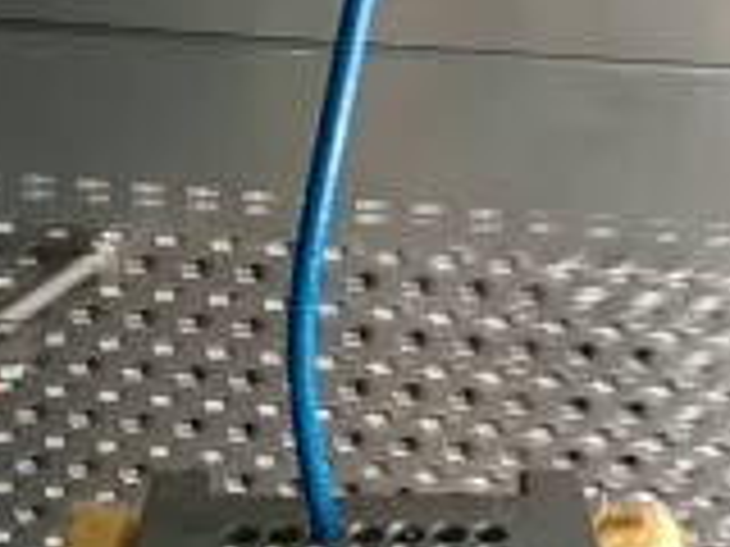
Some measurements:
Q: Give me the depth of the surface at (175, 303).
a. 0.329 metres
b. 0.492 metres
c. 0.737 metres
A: b.
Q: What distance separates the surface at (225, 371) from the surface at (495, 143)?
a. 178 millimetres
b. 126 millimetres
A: b.
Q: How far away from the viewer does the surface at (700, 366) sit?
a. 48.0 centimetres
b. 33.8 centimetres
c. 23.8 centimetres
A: a.
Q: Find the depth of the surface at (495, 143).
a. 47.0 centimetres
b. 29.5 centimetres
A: a.
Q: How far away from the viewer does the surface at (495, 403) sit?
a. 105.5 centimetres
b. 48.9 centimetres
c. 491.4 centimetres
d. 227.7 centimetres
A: b.
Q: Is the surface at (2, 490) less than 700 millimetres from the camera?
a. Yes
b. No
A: a.
